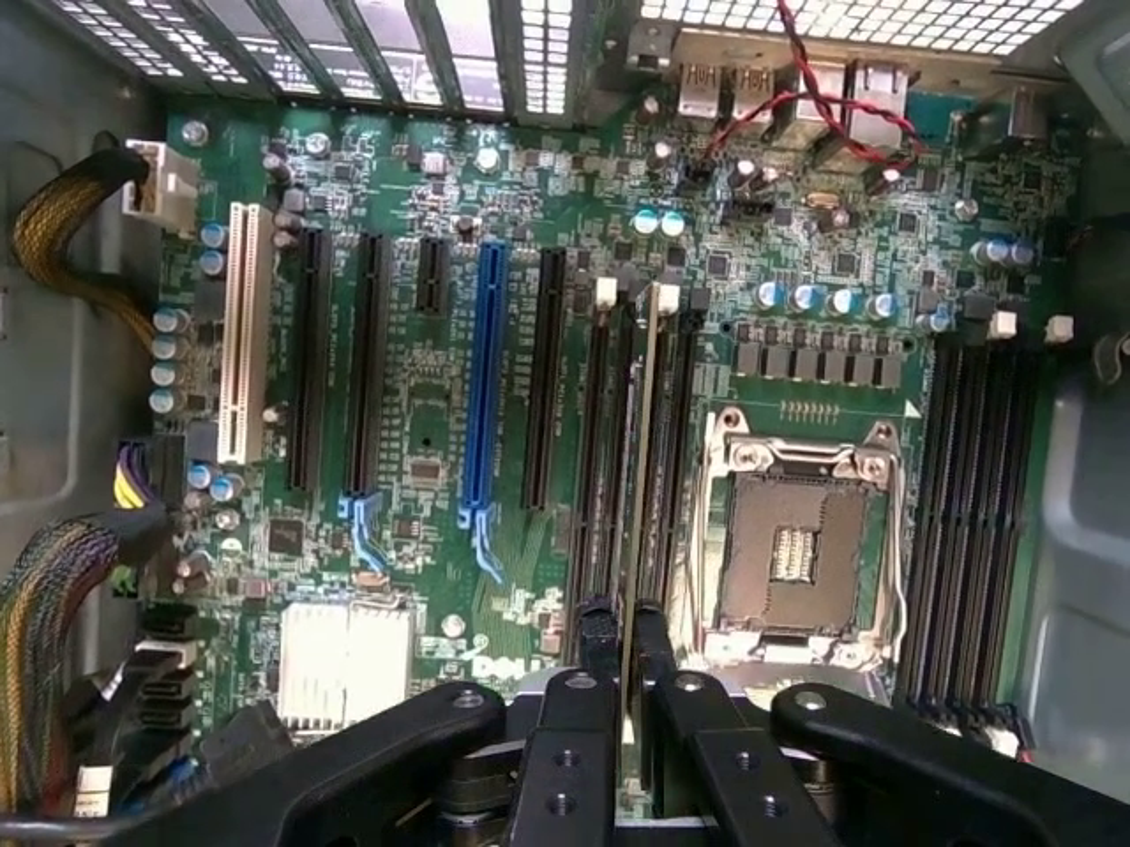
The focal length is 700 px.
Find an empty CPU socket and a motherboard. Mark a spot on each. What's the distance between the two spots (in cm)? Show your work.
Empty CPU socket: pixel (790, 532), depth ~ 25.2 cm
Motherboard: pixel (426, 443), depth ~ 24.7 cm
Gap across the image ~ 13.5 cm
Depth gap = 25.2 - 24.7 = 0.5 cm
Straight-line distance = sqrt(gap across the image**2 + depth gap**2) = sqrt(13.5**2 + 0.5**2) = 13.5 cm
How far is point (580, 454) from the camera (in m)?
0.25
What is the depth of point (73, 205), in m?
0.17
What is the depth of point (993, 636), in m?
0.26
